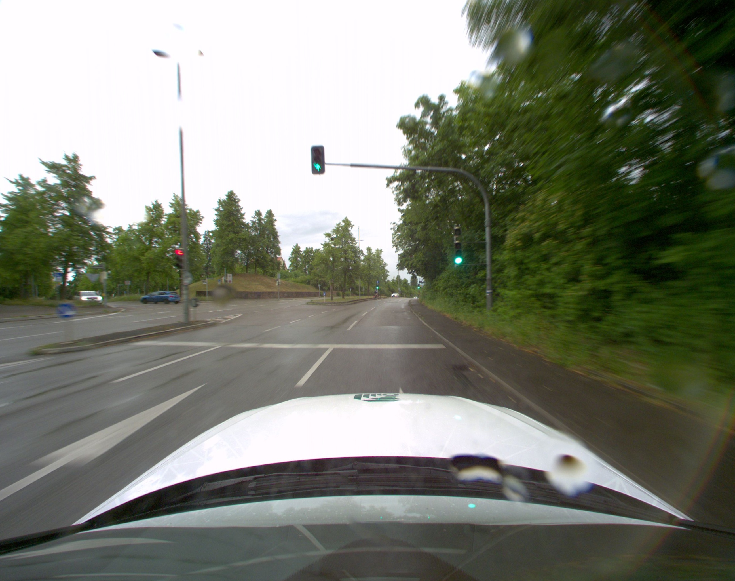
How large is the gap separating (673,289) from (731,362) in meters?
1.81

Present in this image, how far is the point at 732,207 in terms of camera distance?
358 centimetres

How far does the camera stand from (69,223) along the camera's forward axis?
77.5 feet

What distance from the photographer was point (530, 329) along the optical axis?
6.62 metres

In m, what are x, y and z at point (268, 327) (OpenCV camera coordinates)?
(-4.43, 1.61, 11.71)

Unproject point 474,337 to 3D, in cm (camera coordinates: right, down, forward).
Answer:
(297, 139, 805)

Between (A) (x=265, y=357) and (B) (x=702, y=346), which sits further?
(A) (x=265, y=357)

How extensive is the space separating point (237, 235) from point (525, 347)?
5256 cm

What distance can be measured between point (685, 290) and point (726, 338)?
1.31m

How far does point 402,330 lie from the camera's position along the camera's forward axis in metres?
10.4

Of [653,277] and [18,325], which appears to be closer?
[653,277]

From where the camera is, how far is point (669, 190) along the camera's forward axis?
410 cm

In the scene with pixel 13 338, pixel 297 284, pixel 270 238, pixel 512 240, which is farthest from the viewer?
pixel 297 284

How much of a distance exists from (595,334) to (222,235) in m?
56.4

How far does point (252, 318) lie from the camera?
1533cm

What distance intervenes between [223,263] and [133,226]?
1798cm

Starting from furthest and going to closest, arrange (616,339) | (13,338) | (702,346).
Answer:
(13,338) → (616,339) → (702,346)

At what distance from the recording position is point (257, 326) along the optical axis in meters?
11.8

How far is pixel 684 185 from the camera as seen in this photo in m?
4.02

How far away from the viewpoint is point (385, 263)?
219ft

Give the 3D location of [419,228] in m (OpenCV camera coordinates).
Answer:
(2.39, -3.03, 13.98)

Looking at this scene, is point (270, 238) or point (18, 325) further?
point (270, 238)

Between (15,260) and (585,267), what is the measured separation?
44378mm
